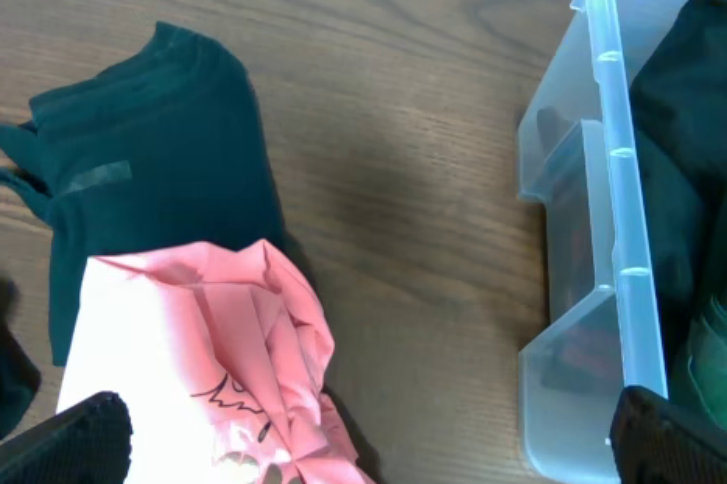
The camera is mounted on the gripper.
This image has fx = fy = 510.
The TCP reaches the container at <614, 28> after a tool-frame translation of 11.2 cm right, 5.8 cm up and 16.7 cm forward.
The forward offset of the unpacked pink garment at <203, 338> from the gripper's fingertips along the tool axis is 10.2 cm.
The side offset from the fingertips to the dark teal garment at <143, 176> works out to 11.9 cm left.
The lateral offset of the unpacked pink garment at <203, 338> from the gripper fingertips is 6.6 cm left.
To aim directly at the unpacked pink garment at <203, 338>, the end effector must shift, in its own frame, down.
